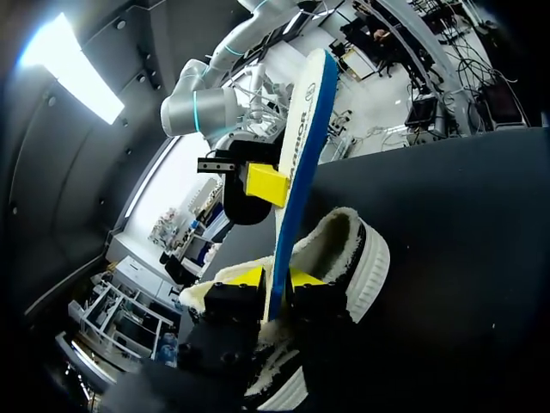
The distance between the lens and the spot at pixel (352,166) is 260 millimetres.
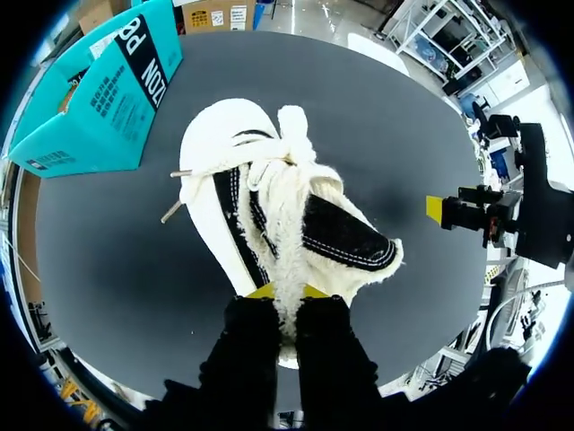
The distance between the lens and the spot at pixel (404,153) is 270 millimetres.
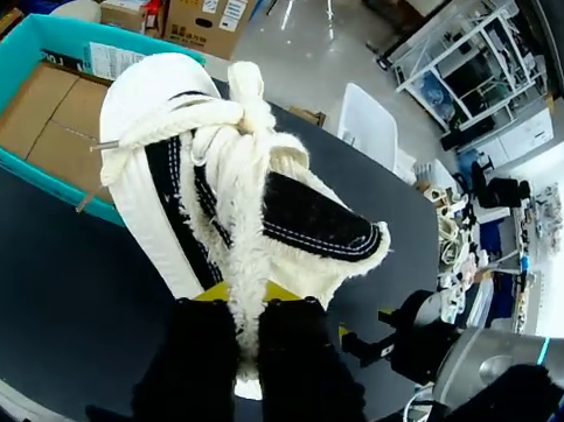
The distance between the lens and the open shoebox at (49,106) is 251 millimetres.
